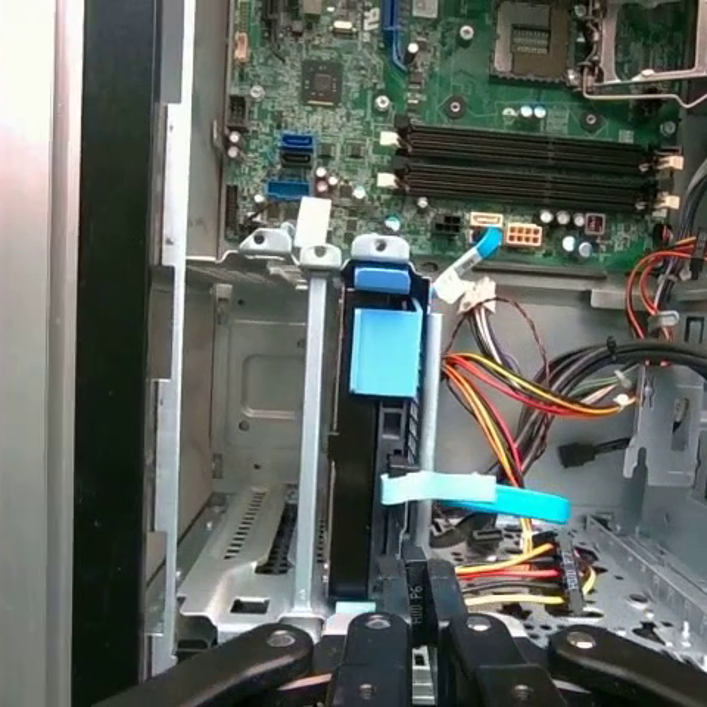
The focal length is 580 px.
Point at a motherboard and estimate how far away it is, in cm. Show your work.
Pixel: (433, 117)
Endpoints: (227, 116), (674, 141)
Size in pixels = sqrt((674 - 227)^2 + (141 - 116)^2) = 448 px
True size ≈ 24.1 cm
Depth = focal length * true size / size in pixels = 580 * 24.1 / 448 = 31.2 cm
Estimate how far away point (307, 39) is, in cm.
30.2
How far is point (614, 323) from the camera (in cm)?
33.7
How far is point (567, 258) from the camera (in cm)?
32.0
